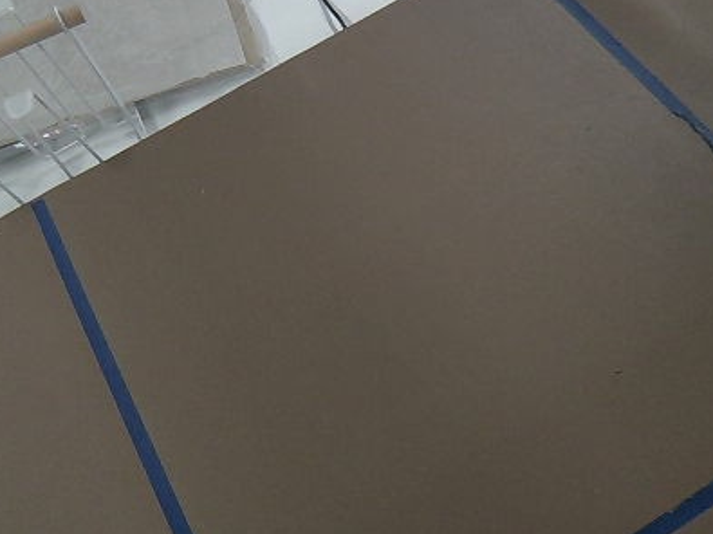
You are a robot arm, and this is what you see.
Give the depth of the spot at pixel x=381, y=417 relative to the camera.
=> About 49.0 cm.
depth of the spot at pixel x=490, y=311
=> About 50.8 cm.
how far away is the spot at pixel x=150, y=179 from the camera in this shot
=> About 59.2 cm.
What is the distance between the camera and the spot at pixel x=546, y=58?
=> About 58.5 cm.
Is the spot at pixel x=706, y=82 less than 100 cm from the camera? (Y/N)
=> Y.
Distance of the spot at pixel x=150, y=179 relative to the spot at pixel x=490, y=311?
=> About 25.6 cm.
